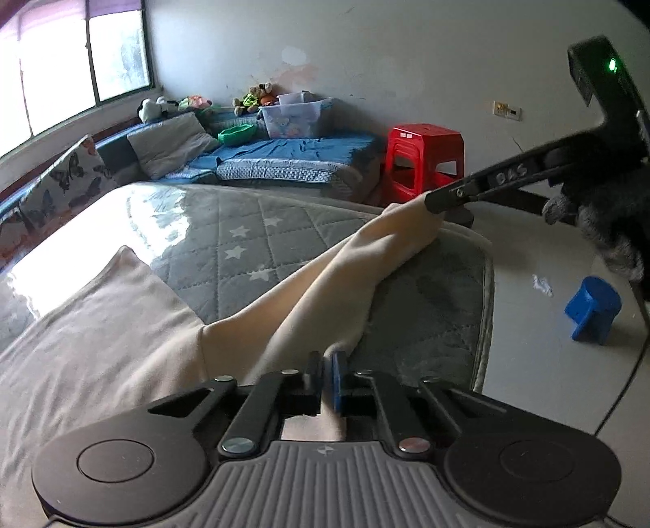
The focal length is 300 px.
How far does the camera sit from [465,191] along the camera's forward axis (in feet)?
0.684

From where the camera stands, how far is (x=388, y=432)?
6.9cm

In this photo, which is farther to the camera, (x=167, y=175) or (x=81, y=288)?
(x=167, y=175)

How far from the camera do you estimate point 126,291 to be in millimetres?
233

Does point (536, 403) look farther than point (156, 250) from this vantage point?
Yes

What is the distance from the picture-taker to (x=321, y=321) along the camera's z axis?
178 mm

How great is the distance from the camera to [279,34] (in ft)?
5.146

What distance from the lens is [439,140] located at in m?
1.178

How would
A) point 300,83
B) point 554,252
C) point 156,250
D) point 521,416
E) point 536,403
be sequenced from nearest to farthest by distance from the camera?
1. point 521,416
2. point 156,250
3. point 536,403
4. point 554,252
5. point 300,83

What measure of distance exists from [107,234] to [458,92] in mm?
1877

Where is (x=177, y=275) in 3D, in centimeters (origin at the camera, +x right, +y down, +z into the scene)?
(-13.6, -0.9, 25.6)

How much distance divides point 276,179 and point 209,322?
4.660 ft

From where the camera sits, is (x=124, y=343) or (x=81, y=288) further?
(x=81, y=288)

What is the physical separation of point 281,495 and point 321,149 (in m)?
1.734

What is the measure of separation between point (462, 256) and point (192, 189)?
399 millimetres

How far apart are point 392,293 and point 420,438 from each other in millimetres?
154

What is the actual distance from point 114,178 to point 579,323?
2682 mm

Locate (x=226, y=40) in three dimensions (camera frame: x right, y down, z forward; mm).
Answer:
(-785, -1955, 1717)

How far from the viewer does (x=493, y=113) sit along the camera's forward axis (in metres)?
1.385

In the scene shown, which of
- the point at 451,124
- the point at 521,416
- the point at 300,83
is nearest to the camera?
the point at 521,416

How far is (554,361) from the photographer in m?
0.847

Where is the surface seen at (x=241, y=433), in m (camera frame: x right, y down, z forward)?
(-0.021, 0.036, 0.066)

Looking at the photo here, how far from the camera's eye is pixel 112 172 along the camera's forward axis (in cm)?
152.1
